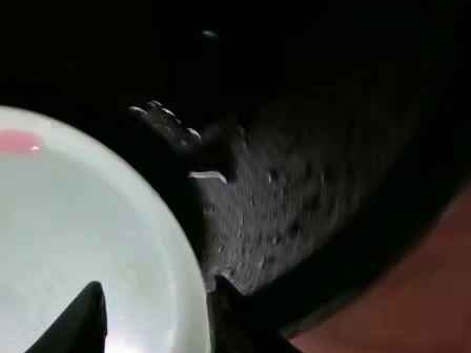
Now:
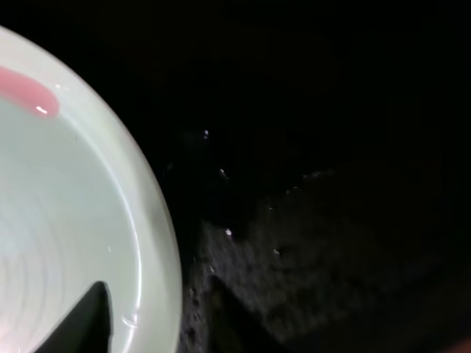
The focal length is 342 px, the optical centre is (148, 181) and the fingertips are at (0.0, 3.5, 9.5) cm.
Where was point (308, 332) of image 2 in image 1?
[326, 238]
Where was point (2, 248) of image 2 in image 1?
[51, 264]
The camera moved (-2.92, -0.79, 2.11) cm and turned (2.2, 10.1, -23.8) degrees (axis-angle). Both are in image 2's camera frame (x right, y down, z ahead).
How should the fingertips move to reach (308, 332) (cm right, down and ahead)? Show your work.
Match in image 1: (326, 238)
Lens distortion: small
Corrected for the turn = (326, 238) rotated by (-2.2, -10.1, 23.8) degrees = (220, 299)
Disparity in x = 220 - 308 = -88 px
Pixels from centre = 220 - 148 = 72 px
Depth = (focal length · move right - pixels from centre · move ahead) / disparity = (342 · (-2.92) - 72 · 2.11) / (-88) = (-998.64 - 151.92) / (-88) = -1150.56 / (-88) = 13.1 cm
Right of the camera = (x - centre x) · depth / focal length = (308 - 148) · 13.1 / 342 = 6.1 cm
Down from the camera = (y - centre y) · depth / focal length = (332 - 181) · 13.1 / 342 = 5.8 cm
Offset = (right, down, depth) - fingertips = (6.1, 5.8, 13.1) - (0.0, 3.5, 9.5) = (6.1, 2.3, 3.6) cm
Would closing now pinch that exact spot? no
